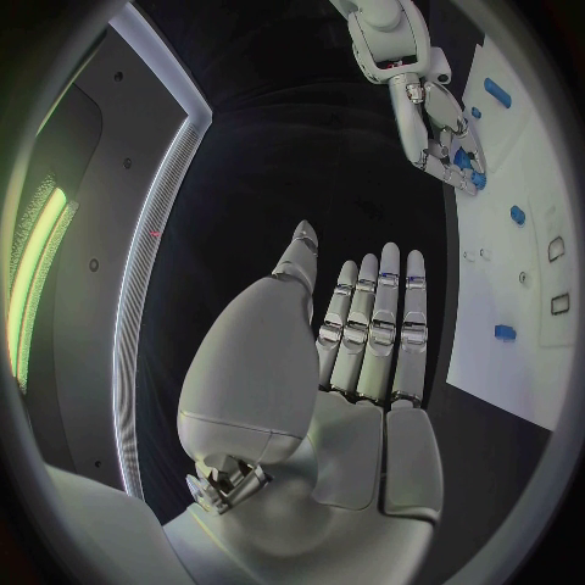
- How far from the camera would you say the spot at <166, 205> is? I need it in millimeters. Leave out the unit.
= 964
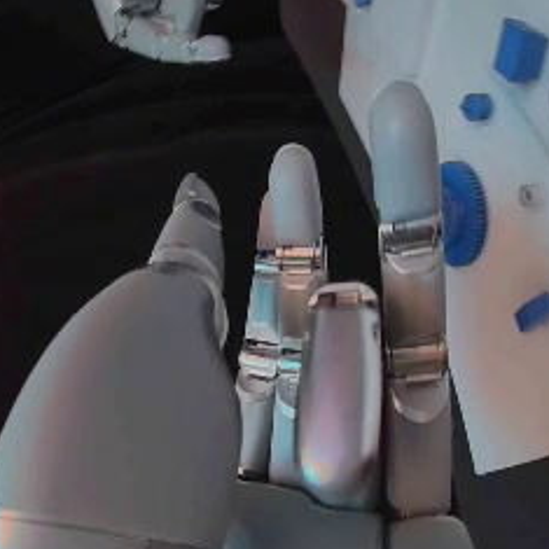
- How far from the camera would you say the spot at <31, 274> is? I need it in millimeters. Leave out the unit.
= 715
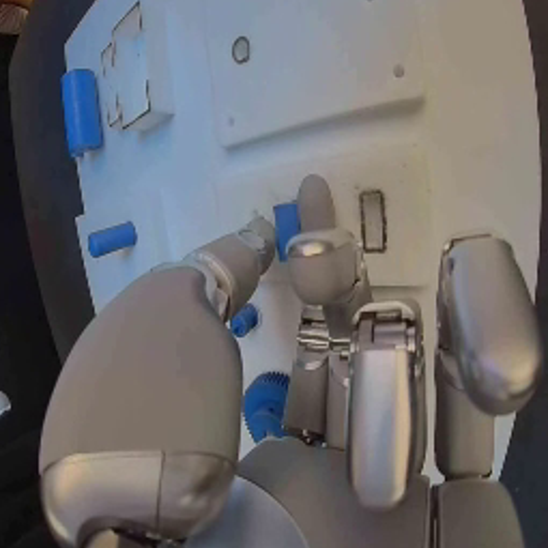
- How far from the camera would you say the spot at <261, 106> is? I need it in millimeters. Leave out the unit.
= 151
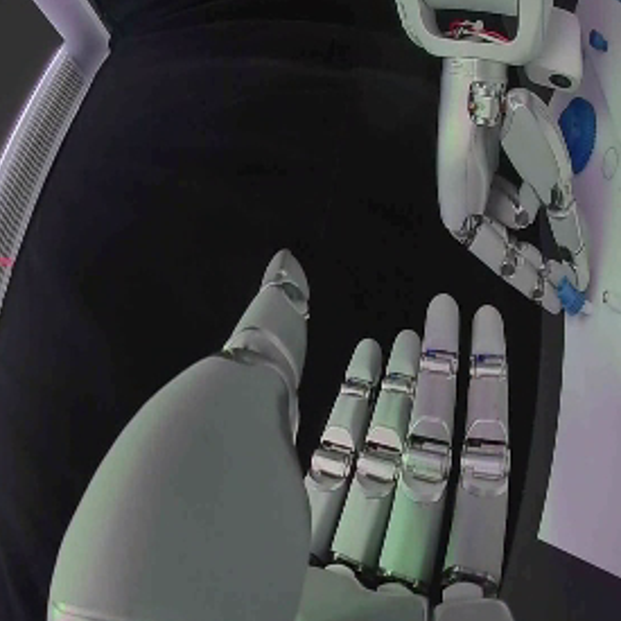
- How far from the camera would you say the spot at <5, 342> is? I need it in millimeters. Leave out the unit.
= 761
